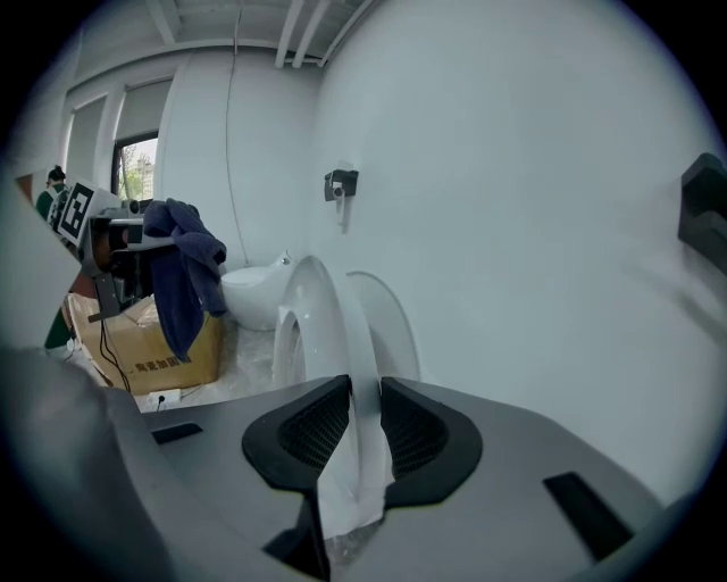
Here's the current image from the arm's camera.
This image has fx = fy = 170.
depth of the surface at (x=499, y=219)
About 10.2 in
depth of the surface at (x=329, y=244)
About 39.2 in
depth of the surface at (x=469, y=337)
About 13.4 in
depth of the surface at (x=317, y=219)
About 45.3 in
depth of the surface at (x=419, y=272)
About 17.7 in
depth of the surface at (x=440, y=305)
About 15.9 in
